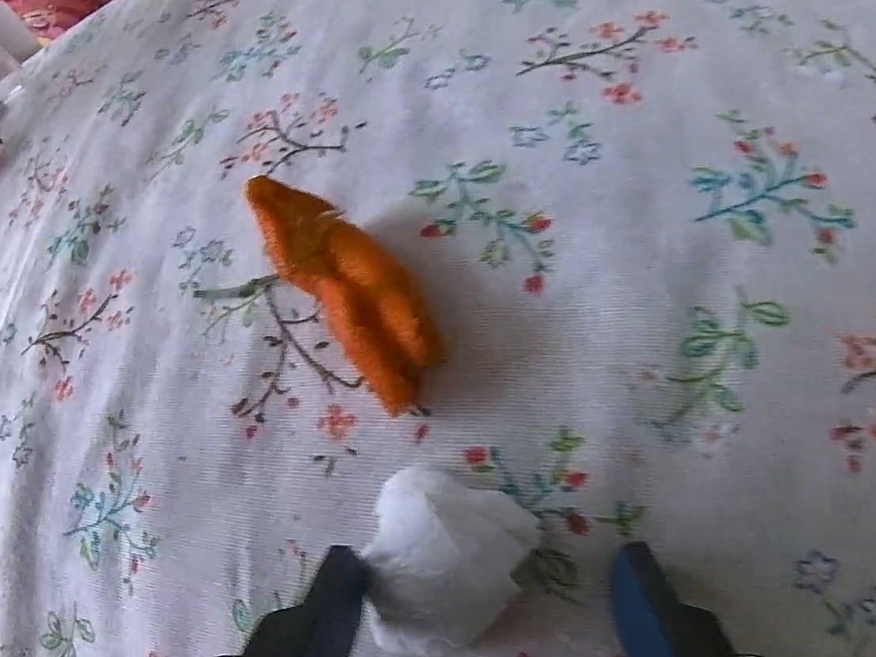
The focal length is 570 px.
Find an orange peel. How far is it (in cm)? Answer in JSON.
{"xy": [352, 293], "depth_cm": 12.8}
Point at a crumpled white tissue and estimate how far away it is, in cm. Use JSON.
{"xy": [449, 566], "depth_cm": 10.4}
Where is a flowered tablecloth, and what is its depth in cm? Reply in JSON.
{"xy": [726, 260], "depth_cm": 13.0}
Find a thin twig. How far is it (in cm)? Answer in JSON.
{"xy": [238, 292], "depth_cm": 15.7}
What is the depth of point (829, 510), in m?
0.107
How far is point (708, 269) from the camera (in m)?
0.131
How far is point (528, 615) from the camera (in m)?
0.113
